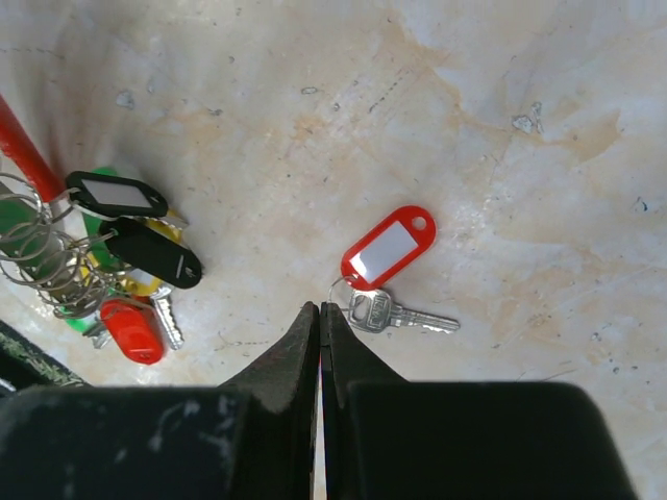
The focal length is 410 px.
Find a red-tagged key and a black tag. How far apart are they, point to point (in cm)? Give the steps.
Red-tagged key: pixel (406, 233), depth ≈ 18.0 cm
Black tag: pixel (138, 245), depth ≈ 17.8 cm
Difference across the image ≈ 11.8 cm
Depth difference = 18.0 − 17.8 = 0.2 cm
Total distance = √(difference across the image² + depth difference²) = √(11.8² + 0.2²) = 11.8 cm
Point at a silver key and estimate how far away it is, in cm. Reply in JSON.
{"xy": [386, 313], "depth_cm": 19.6}
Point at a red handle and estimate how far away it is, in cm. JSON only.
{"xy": [17, 145], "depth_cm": 15.7}
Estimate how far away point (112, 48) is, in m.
0.174
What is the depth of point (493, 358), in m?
0.195
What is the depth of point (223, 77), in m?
0.171
